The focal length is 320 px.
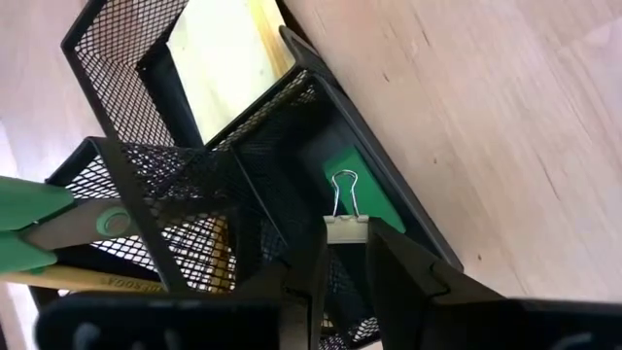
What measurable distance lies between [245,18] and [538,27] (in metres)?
0.129

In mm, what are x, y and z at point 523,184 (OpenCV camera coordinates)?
(89, 2, 133)

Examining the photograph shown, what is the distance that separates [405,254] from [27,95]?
0.341 metres

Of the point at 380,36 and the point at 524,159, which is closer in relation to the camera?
the point at 524,159

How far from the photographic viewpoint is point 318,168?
0.534 ft

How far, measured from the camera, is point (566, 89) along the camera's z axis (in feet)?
0.415

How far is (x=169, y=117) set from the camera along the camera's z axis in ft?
0.653

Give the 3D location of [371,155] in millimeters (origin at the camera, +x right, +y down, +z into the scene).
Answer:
(25, -10, 137)

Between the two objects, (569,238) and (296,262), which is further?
(569,238)

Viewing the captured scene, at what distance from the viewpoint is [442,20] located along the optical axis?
0.143 m

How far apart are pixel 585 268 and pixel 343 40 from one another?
147 mm

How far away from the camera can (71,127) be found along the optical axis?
0.811 ft

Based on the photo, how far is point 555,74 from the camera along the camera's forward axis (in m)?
0.127

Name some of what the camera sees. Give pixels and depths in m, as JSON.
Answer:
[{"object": "yellow pencil", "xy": [98, 283], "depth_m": 0.108}, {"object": "green block", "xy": [362, 191], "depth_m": 0.150}, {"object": "small binder clip", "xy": [347, 230], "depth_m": 0.103}]

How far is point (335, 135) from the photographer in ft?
0.518

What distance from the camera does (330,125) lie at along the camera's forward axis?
6.23 inches

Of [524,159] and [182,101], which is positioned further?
[182,101]

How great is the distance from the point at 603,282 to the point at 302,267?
0.429ft
